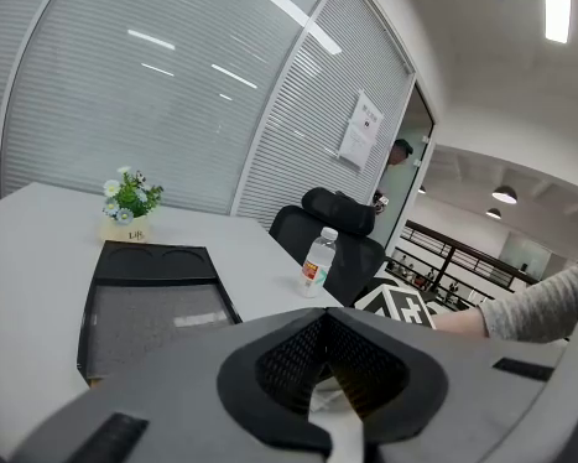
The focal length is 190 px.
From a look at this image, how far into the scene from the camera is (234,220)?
856 mm

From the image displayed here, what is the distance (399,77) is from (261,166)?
137.1cm

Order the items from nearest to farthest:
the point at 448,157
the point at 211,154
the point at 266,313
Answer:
the point at 266,313 → the point at 211,154 → the point at 448,157

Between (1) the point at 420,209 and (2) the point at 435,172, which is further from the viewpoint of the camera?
(1) the point at 420,209

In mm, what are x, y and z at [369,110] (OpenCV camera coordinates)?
(527, -832, 1040)

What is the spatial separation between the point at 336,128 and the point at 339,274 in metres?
0.851

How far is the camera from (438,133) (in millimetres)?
1657

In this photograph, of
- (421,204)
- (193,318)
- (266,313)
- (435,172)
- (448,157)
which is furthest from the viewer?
(421,204)

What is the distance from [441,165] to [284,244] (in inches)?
167.88

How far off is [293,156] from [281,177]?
0.133 m

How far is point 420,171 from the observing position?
5.829ft

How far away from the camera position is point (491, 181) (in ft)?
7.768

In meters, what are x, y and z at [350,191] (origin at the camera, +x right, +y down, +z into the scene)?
(0.452, -0.296, 1.297)

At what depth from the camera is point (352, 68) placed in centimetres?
84.7

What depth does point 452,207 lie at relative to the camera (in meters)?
3.333

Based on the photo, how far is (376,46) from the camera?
0.829 m

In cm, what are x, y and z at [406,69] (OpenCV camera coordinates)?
(94.9, -138.9, 104.3)

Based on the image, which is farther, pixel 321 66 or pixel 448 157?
pixel 448 157

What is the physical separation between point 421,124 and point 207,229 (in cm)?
245.7

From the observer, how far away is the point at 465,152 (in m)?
1.534

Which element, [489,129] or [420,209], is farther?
[420,209]

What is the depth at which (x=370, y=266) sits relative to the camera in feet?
2.201

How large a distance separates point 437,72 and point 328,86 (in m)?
1.657
